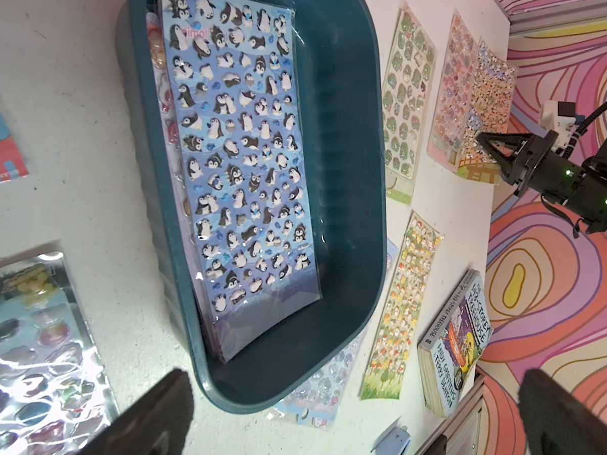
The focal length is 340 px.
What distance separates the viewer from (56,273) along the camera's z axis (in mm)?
194

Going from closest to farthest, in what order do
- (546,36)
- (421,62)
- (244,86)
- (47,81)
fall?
(47,81) < (244,86) < (421,62) < (546,36)

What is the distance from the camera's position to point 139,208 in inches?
8.47

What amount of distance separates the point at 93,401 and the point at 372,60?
0.27 meters

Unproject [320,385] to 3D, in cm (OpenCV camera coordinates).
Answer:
(2.0, 14.6, 35.0)

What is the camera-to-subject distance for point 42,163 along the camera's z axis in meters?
0.18

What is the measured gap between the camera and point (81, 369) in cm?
20.9

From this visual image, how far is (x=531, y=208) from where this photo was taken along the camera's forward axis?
2.100ft

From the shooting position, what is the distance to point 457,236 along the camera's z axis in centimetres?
53.5

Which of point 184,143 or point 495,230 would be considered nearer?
point 184,143

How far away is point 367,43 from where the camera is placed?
9.40 inches

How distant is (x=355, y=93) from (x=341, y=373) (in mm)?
270

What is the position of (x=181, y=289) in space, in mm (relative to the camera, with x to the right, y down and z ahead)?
(-55, 26, 171)

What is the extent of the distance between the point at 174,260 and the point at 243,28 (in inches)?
6.11

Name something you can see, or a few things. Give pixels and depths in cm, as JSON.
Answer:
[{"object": "storage box", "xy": [338, 137], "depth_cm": 27.5}, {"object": "glossy penguin sheet", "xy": [234, 155], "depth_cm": 24.2}]

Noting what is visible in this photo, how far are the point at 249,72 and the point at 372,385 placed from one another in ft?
1.16

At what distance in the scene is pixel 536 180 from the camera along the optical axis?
1.436ft

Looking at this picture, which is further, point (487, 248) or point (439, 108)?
point (487, 248)
